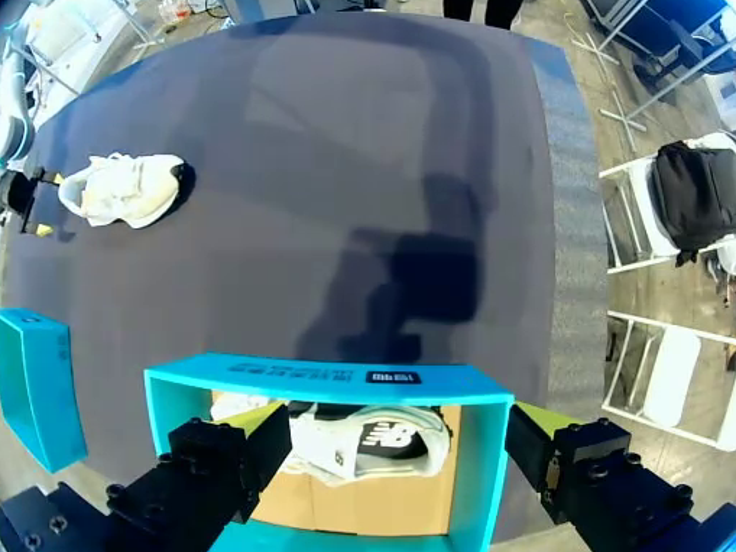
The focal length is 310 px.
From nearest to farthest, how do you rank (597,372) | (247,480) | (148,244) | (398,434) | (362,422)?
(247,480), (362,422), (398,434), (597,372), (148,244)

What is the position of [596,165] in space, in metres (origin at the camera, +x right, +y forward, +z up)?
(0.390, 0.399, 0.203)

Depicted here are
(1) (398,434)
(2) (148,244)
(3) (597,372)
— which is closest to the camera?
(1) (398,434)

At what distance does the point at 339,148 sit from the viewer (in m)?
0.41

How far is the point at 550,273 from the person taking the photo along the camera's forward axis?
0.38 metres

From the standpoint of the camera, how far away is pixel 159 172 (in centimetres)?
35.0

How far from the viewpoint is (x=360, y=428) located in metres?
0.27

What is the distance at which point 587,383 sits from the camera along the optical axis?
365mm

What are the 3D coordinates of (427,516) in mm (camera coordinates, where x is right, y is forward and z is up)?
(79, 348, -361)

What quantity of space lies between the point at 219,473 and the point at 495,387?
26.3 centimetres

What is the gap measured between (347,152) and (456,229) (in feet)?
0.61

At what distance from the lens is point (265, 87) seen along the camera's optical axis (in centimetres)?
42.6

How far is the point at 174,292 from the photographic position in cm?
39.8

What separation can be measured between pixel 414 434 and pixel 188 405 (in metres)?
0.29

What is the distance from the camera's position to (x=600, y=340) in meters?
0.37

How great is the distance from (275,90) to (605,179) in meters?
1.59

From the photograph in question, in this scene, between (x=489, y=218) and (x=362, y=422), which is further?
(x=489, y=218)

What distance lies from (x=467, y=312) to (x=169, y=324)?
43.6cm

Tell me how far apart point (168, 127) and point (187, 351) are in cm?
39.8

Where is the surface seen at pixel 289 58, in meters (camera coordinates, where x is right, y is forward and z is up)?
(-0.150, 0.432, 0.386)

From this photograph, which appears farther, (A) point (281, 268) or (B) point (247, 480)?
(A) point (281, 268)

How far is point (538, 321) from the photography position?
0.38 metres

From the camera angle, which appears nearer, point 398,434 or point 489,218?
point 398,434
